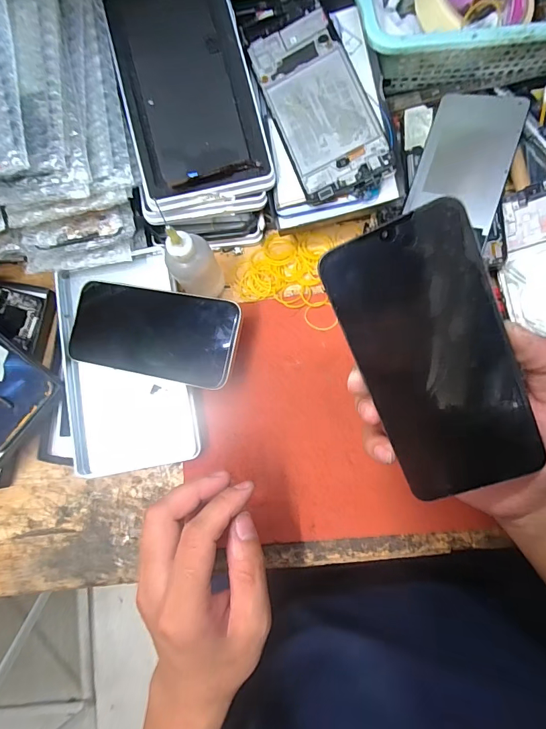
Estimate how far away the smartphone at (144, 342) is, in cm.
31.9
